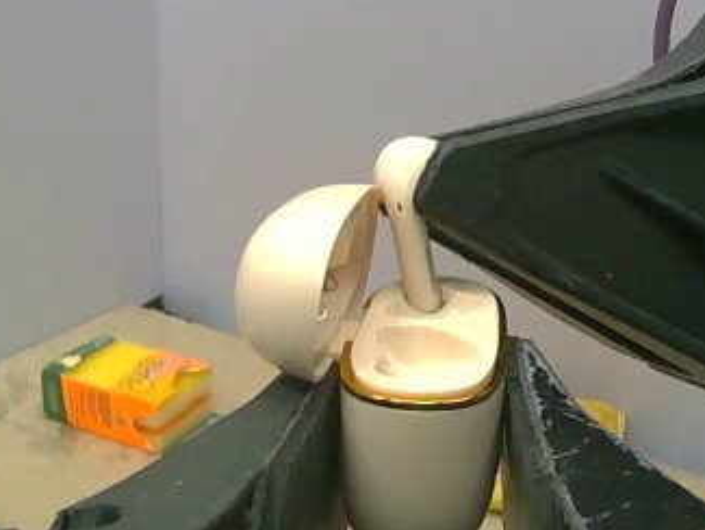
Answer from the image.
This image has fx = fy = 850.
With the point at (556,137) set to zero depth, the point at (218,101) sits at 29.3 in.
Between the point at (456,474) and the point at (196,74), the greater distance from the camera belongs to the point at (196,74).
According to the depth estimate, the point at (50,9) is 30.9 in from the camera.
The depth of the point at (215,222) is 36.9 in.
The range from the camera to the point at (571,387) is 30.2 in.
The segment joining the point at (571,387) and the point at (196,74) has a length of 19.3 in.
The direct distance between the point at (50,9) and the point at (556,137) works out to 29.1 in.
